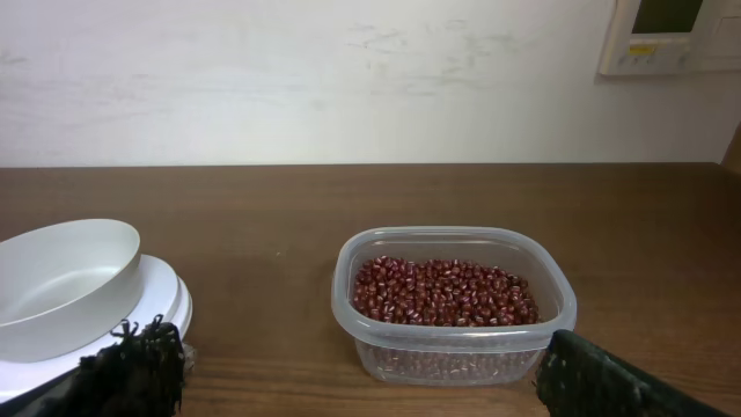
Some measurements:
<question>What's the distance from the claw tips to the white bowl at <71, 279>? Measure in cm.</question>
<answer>Distance is 33.7 centimeters.</answer>
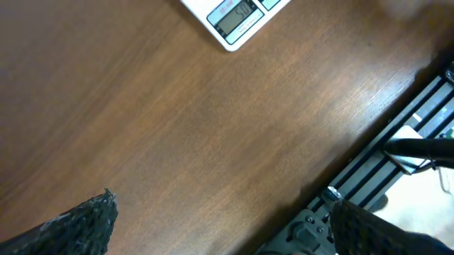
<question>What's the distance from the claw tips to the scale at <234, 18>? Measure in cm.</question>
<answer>Distance is 30.8 centimeters.</answer>
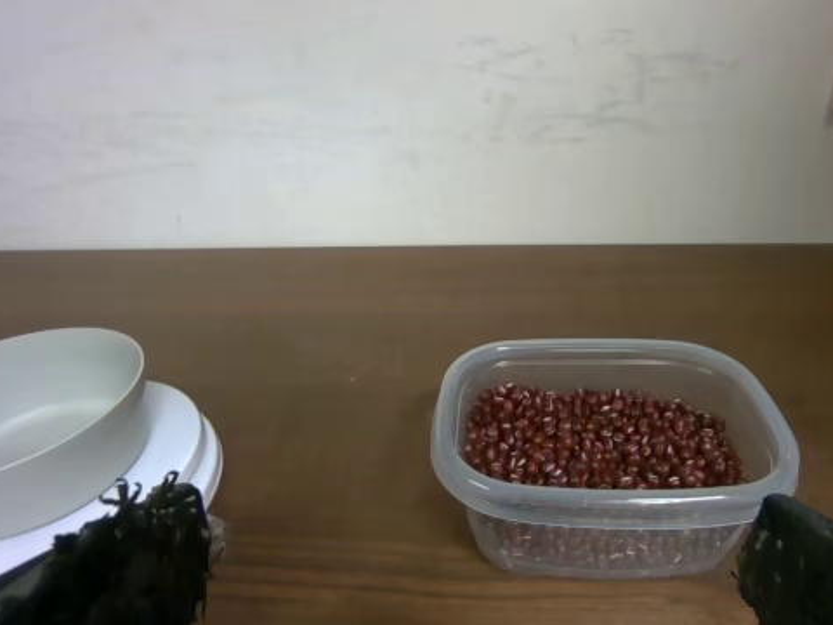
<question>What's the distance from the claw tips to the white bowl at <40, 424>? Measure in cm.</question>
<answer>Distance is 33.5 centimeters.</answer>
